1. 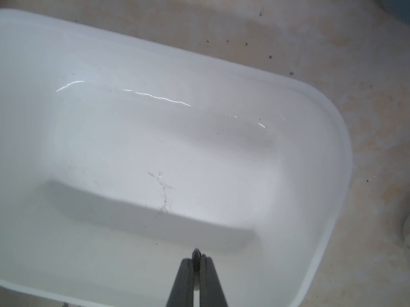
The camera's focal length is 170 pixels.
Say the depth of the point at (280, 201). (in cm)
16.6 cm.
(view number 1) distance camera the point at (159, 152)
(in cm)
16.5 cm.
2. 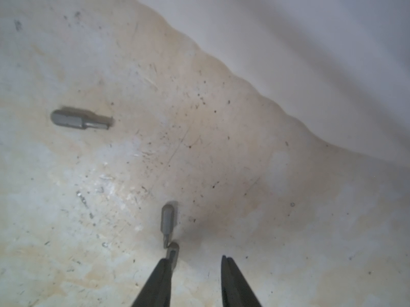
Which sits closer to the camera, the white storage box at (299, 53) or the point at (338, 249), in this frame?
The white storage box at (299, 53).
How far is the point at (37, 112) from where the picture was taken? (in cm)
8.1 cm.
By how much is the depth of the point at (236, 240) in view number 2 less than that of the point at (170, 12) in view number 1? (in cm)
4.4 cm.
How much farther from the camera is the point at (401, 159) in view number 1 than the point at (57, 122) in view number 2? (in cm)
9.4 cm.
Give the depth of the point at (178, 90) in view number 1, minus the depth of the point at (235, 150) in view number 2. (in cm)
5.6 cm.
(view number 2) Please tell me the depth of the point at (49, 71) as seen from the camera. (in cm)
7.9 cm.
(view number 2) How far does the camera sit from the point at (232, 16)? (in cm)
8.0 cm.
